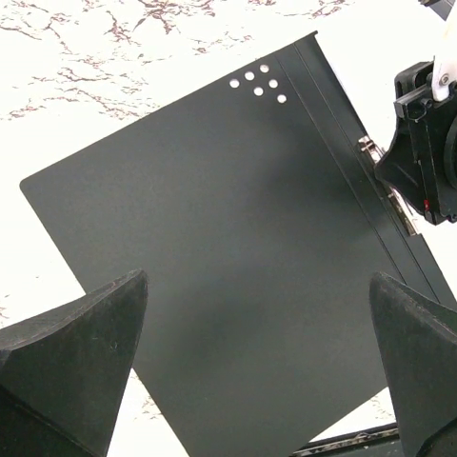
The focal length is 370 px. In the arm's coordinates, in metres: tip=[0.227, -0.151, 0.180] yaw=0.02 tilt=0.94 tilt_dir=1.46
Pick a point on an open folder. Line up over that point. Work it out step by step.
Open folder: at (224, 248)
Going straight down, the gripper lands at: (231, 267)
Offset right in the image ≈ -0.007 m
Offset up in the image ≈ 0.016 m
Image right, in the arm's axes = (cos(yaw), sin(yaw)) = (cos(0.02), sin(0.02)) = (1.000, 0.020)
Image up, in the arm's axes = (-sin(yaw), cos(yaw)) = (-0.020, 1.000)
Move = offset right × image right + offset up × image up = -0.007 × (1.000, 0.020) + 0.016 × (-0.020, 1.000) = (-0.007, 0.016) m
Target = tip + move = (0.227, -0.151) + (-0.007, 0.016) = (0.220, -0.135) m
Length of the move = √((-0.007)² + 0.016²) = 0.017 m
Already lined up (within 0.02 m)? 0.017 < 0.02, so yes
